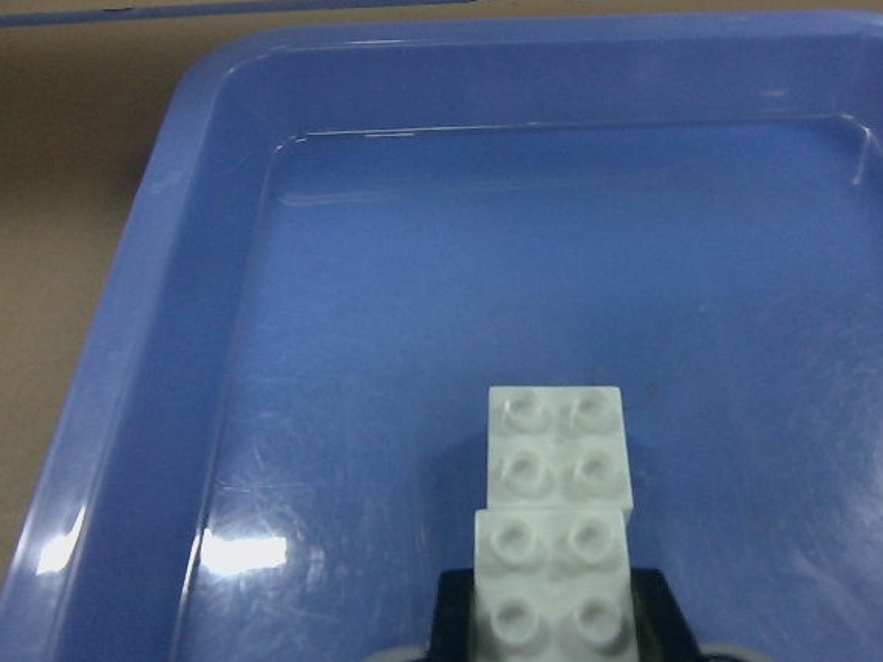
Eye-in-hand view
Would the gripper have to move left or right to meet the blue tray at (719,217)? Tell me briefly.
Right!
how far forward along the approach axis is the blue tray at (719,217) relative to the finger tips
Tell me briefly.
About 90 mm, forward only.
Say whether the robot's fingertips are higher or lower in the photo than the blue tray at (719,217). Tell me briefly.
In the photo, the robot's fingertips appear lower than the blue tray at (719,217).
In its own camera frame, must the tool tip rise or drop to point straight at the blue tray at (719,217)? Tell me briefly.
Should be up.
